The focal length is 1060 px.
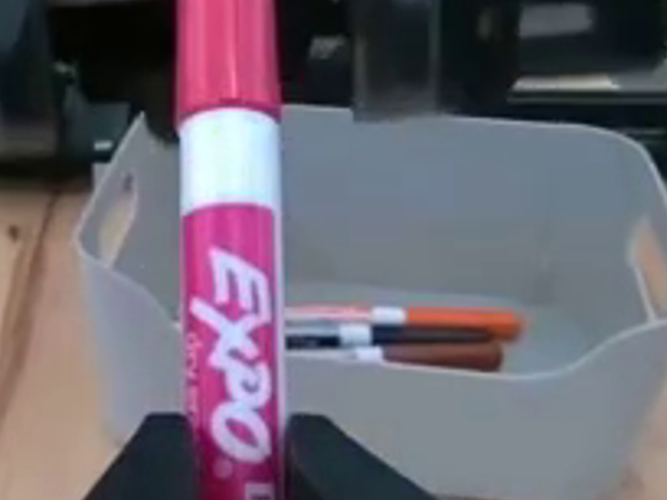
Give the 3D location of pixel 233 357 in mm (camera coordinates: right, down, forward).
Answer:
(-10, 11, 104)

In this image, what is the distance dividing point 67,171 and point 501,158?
22.8 cm

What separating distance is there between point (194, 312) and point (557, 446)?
0.267m

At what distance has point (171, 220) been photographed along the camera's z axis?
0.453 metres

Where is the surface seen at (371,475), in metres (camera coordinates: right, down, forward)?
(0.003, 0.019, 0.092)

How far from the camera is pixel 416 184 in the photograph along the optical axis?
453 millimetres

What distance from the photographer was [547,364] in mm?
428

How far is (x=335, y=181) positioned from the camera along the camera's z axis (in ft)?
1.486

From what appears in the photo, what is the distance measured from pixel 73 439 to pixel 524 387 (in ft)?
0.512

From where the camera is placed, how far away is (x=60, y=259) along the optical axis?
1.552ft

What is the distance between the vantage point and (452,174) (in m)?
0.450

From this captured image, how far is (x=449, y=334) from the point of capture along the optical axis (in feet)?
1.354

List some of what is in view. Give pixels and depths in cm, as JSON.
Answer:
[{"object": "pink marker", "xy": [223, 250], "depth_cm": 10.7}]

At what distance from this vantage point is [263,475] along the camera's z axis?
101mm

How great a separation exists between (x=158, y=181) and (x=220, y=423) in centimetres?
35.2
